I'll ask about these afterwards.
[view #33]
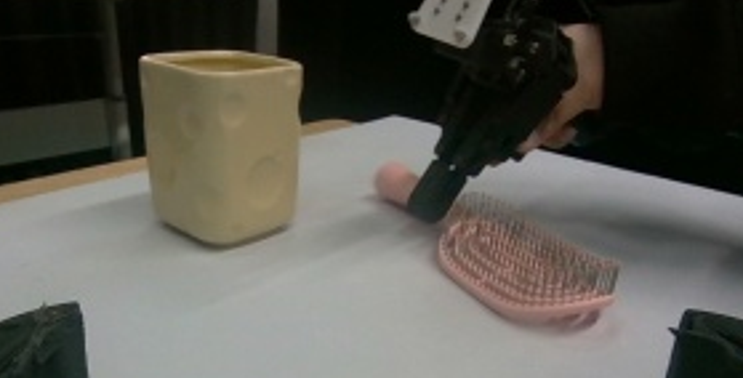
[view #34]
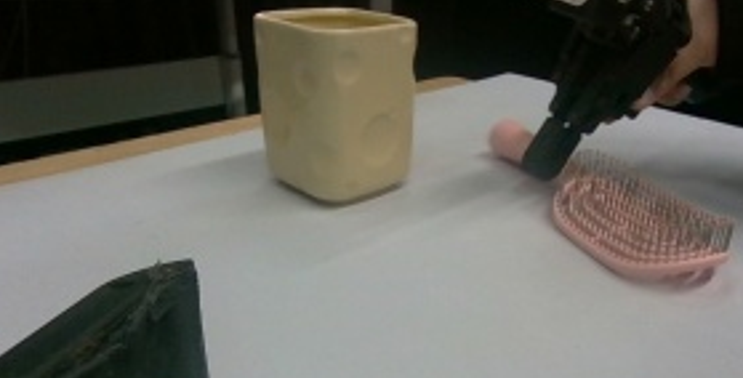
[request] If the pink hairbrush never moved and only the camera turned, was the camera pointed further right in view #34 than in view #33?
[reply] no
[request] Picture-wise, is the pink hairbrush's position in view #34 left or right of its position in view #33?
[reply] right
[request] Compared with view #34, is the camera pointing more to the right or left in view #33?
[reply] right
